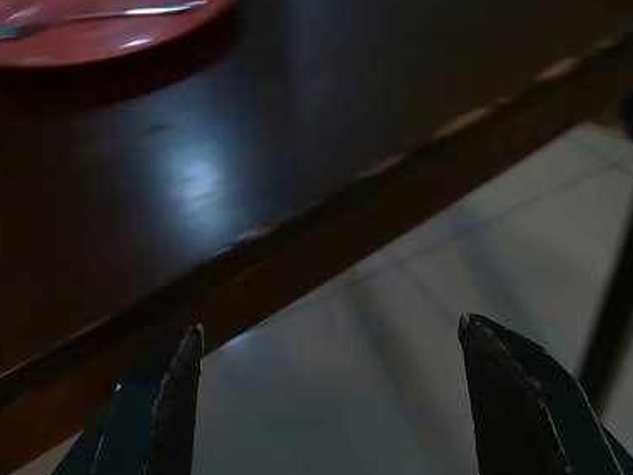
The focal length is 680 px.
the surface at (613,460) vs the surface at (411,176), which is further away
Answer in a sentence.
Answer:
Between the surface at (613,460) and the surface at (411,176), the more distant from the lens is the surface at (411,176).
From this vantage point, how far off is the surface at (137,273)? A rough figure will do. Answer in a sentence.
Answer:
The range from the camera to the surface at (137,273) is 0.28 metres.
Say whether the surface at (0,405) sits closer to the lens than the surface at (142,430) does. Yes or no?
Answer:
No.
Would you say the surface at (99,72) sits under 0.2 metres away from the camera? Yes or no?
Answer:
No.
